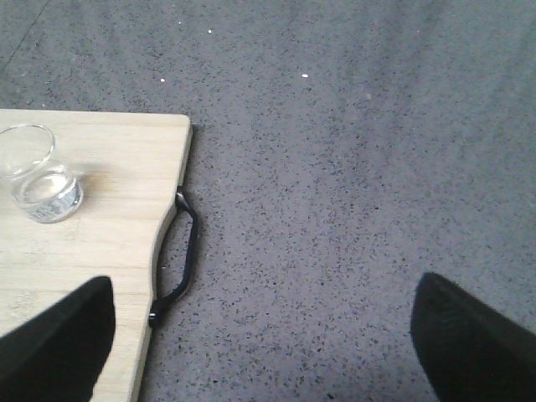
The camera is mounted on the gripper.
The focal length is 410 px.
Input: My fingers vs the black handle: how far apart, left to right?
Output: Left by 0.072 meters.
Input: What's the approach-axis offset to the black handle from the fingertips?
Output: Around 0.134 meters.
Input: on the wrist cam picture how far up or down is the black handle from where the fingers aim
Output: Down by 0.096 meters.
